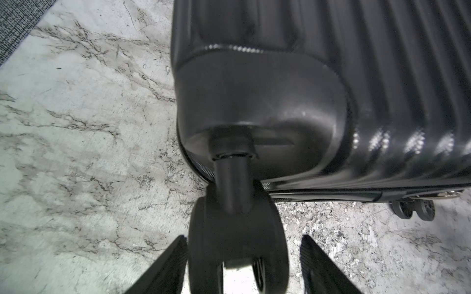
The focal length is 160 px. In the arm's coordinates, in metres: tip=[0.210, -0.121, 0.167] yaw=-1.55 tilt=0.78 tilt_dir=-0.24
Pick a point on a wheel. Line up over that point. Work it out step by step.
Wheel: pixel (424, 206)
Going straight down, the gripper lands at: (239, 242)
Gap right in the image ≈ 0.338 m
Gap up in the image ≈ 0.010 m
Image right, in the arm's axes = (cos(yaw), sin(yaw)) = (cos(-1.55), sin(-1.55)) = (0.021, -1.000)
Image up, in the arm's axes = (-sin(yaw), cos(yaw)) = (1.000, 0.021)
Move = gap right × image right + gap up × image up = 0.338 × (0.021, -1.000) + 0.010 × (1.000, 0.021) = (0.017, -0.338) m
New position = tip + move = (0.210, -0.121) + (0.017, -0.338) = (0.227, -0.459) m
Distance to move = √(0.017² + (-0.338)²) = 0.338 m
Lined up before moving (within 0.02 m)? 0.338 ≥ 0.02, so no
